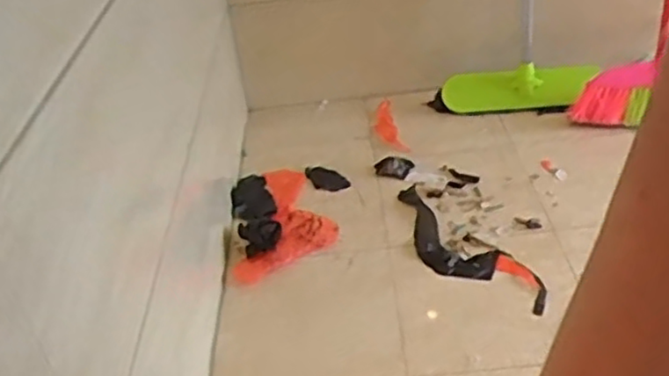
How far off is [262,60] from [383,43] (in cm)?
30.7

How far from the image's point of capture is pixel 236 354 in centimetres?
102.9

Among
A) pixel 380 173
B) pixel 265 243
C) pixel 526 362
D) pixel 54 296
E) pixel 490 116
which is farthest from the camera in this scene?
pixel 490 116

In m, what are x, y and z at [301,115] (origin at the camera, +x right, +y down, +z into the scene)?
(-0.075, -0.166, 1.606)

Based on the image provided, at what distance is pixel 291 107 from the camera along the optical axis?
1602mm

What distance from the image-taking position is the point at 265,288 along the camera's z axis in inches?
44.72

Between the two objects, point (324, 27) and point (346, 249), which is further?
point (324, 27)

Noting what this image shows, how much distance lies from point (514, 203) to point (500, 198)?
0.03 m

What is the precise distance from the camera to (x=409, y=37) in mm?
1644

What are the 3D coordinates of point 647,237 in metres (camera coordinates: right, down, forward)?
(0.083, 0.013, 0.186)

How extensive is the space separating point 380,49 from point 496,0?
30.6 centimetres

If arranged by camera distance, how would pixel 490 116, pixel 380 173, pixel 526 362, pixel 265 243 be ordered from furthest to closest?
pixel 490 116, pixel 380 173, pixel 265 243, pixel 526 362

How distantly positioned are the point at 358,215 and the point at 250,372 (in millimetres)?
405

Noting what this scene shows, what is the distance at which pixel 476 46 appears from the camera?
1.70 meters

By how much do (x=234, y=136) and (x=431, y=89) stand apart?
0.51 metres

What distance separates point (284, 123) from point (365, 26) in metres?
0.29

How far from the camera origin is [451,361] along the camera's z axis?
1.02 meters

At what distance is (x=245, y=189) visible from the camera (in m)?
1.33

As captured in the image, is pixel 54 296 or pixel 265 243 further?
pixel 265 243

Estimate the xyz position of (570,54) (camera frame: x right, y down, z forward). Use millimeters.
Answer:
(564, -321, 1675)

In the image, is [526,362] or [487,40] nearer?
[526,362]

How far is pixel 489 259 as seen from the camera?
119.4cm

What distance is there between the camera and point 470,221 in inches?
50.36
